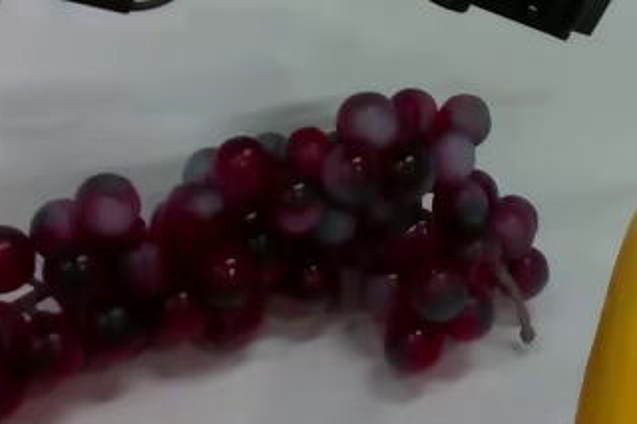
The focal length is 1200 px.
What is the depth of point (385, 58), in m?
0.55
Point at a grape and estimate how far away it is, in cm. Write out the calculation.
Location: (0, 253)
Edge pixels: (0, 227), (0, 293)
Span in the image = 293 - 227 = 66 px
Real span: about 1.8 cm
Distance = focal length * real span / span in the image = 1200 * 1.8 / 66 = 32.7 cm
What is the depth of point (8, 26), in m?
0.50
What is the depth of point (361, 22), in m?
0.58
